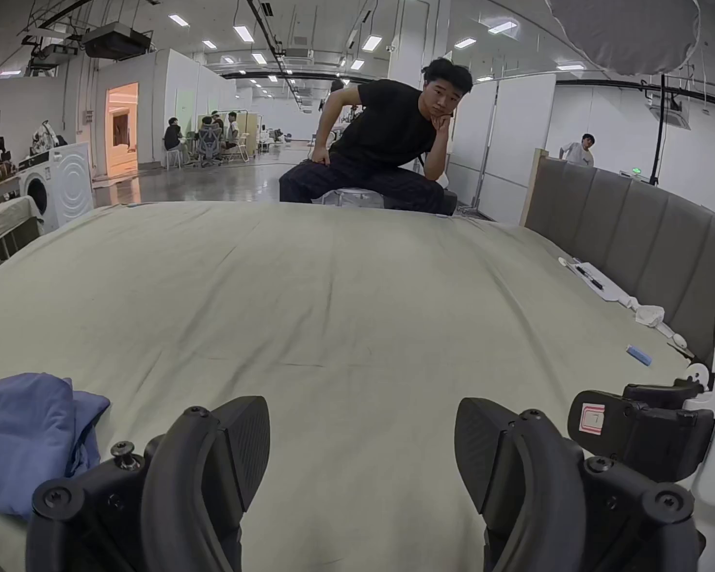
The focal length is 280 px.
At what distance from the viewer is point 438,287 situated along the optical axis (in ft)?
1.648

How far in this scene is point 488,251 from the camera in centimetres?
73.3

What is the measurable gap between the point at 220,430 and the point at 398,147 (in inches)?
55.01

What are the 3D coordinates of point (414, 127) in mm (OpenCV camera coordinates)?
(274, -756, 1159)

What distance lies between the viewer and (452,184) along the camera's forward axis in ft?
12.632

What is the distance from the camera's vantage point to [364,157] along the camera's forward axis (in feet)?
4.252

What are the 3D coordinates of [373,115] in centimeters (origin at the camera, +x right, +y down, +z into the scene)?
(7.6, -82.1, 115.9)

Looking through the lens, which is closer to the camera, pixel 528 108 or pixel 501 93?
pixel 528 108

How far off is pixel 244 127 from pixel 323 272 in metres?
6.787

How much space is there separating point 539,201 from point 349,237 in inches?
34.96

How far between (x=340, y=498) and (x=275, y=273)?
387 millimetres

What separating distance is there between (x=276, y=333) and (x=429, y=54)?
6465 millimetres

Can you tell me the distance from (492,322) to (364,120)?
1.209m

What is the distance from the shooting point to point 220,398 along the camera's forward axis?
24.2 centimetres

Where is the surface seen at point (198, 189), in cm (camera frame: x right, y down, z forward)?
(-230.0, -136.9, 339.0)

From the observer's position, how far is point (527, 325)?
1.368 ft

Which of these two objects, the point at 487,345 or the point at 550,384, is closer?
the point at 550,384

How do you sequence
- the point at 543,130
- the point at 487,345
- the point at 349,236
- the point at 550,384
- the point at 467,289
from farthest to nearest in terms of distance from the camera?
the point at 543,130, the point at 349,236, the point at 467,289, the point at 487,345, the point at 550,384

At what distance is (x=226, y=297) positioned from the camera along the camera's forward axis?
0.398m

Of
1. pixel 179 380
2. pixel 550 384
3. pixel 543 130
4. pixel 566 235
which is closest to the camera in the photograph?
pixel 179 380

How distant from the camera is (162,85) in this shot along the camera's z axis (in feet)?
13.112

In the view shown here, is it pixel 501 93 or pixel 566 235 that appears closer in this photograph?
pixel 566 235

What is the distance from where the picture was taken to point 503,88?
7.874 ft
